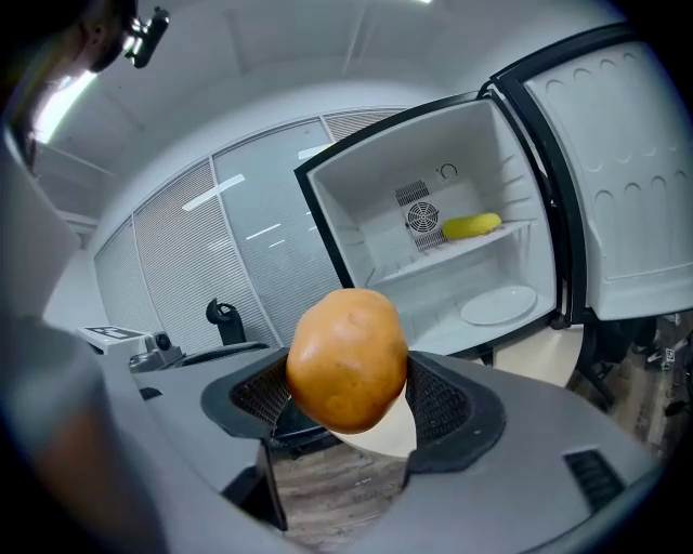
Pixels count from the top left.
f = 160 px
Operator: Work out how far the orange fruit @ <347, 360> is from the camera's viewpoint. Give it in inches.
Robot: Somewhere near 2.6 inches.
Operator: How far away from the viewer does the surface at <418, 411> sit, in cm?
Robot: 6.6 centimeters or so.
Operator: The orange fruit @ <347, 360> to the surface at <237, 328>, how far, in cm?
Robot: I'd say 106.6 centimeters.
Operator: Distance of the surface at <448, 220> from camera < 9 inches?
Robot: no
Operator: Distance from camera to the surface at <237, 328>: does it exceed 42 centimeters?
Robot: yes
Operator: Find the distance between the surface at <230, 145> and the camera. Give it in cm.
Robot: It's 106.4 centimeters away.
